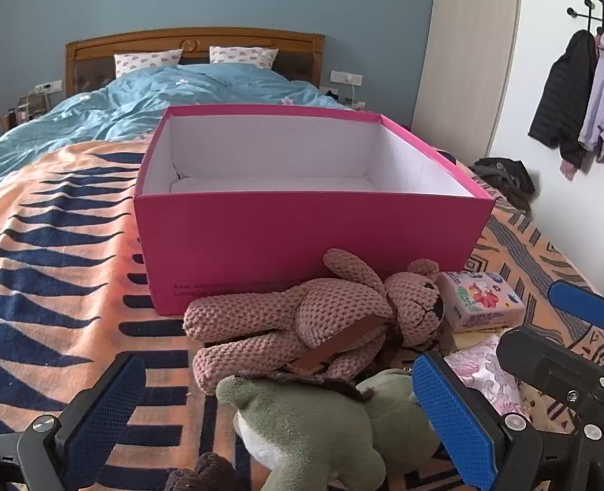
Has the point at column 288, row 59 got more than 400 cm of space between it and the camera? (Y/N)
N
Has the pink tissue pack seen at column 479, row 302 got more than 14 cm of space between it and the camera? (Y/N)
Y
Has the empty pink box seen at column 309, row 249 got more than 10 cm of space between it and the camera? (Y/N)
Y
Has the blue duvet seen at column 152, row 101 got more than 200 cm of space between it and the camera? (Y/N)
N
